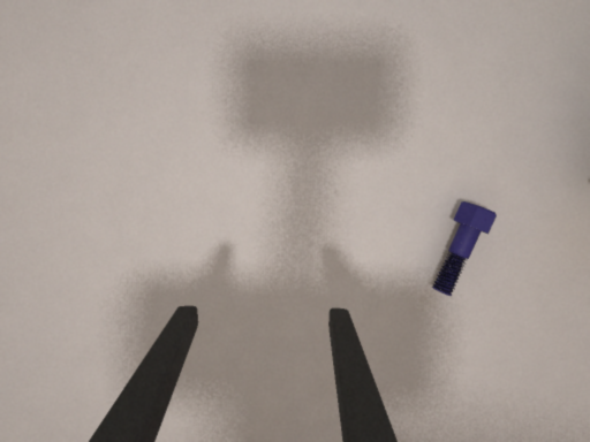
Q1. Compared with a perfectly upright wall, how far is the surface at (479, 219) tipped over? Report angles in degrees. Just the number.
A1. 88

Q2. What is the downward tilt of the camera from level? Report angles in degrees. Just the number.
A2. 83

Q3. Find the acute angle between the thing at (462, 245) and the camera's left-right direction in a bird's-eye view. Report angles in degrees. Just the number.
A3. 68

